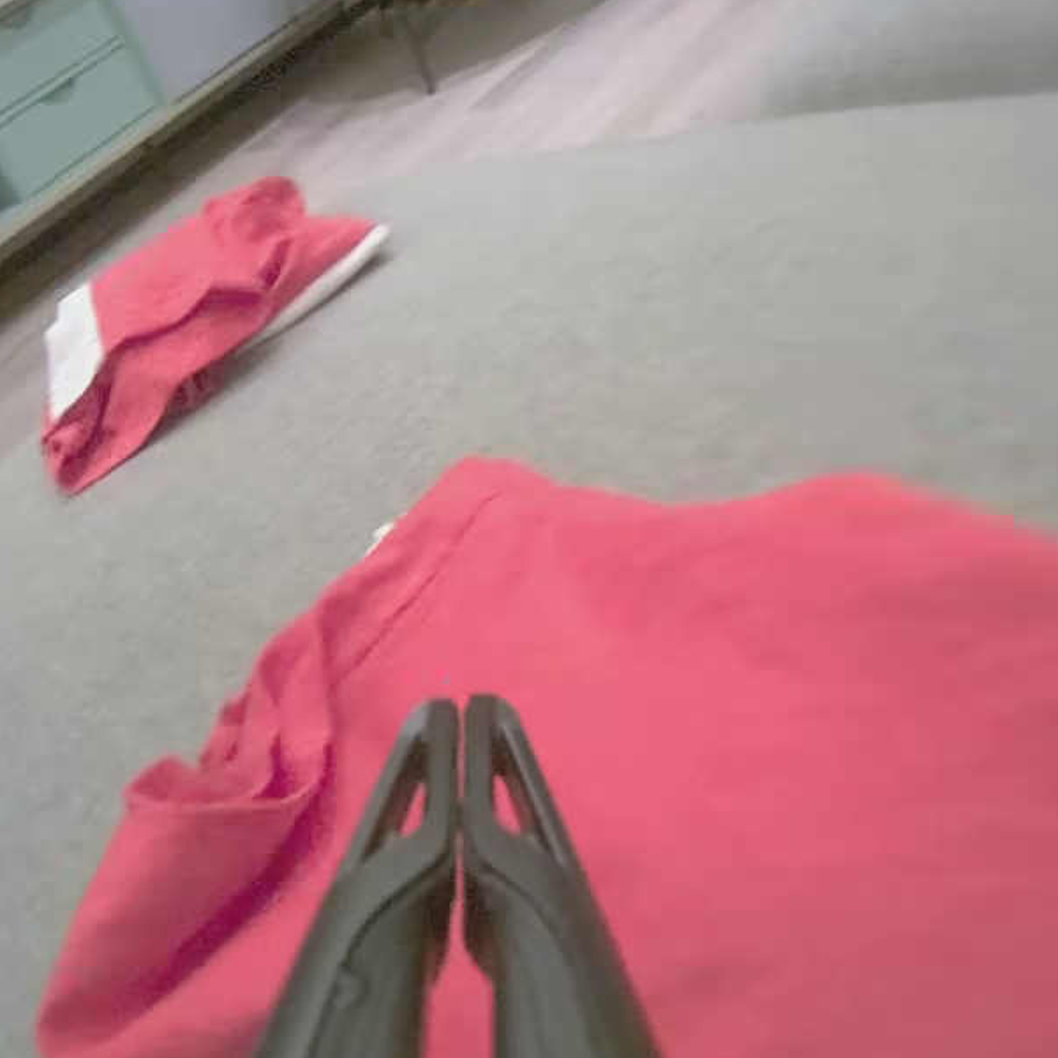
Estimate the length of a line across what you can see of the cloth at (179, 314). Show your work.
Real size ≈ 15.8 cm
Edges: (47, 415), (311, 215)
Size in the image = √((311 - 47)² + (415 - 215)²) = 331 px
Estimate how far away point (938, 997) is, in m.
0.10
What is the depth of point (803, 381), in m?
0.23
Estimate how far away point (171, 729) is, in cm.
25.0
